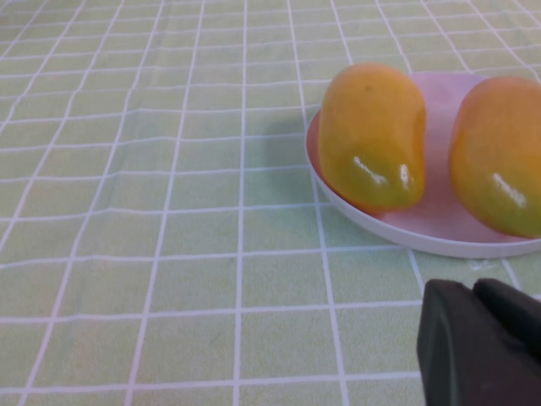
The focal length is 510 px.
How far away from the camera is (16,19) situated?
576 millimetres

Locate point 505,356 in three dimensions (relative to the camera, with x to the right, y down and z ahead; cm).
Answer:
(3.6, 2.2, 7.9)

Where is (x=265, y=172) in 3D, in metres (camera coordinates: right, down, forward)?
(-0.002, -0.025, 0.346)

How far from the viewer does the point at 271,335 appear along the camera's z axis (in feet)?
0.820

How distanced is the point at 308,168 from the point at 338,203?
58 mm

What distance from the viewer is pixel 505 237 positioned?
10.73 inches

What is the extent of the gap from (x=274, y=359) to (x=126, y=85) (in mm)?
301

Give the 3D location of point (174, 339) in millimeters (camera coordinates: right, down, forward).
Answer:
(-46, 64, 252)

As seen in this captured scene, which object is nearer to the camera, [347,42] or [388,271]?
[388,271]

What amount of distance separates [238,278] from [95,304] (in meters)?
0.076

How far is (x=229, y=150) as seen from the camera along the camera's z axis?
369 mm

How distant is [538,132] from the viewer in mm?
261

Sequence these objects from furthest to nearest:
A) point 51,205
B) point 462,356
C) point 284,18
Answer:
point 284,18 > point 51,205 > point 462,356

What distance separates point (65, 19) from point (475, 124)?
1.548ft

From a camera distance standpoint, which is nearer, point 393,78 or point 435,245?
point 435,245

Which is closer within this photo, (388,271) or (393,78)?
(388,271)

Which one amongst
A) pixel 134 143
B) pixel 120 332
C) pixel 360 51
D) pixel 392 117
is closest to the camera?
pixel 120 332

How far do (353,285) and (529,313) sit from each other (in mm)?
177

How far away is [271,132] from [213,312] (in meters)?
0.167

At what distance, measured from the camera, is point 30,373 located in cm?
24.3

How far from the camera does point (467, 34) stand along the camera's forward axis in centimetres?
49.1

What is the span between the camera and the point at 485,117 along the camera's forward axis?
279mm

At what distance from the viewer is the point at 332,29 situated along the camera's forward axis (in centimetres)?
51.7
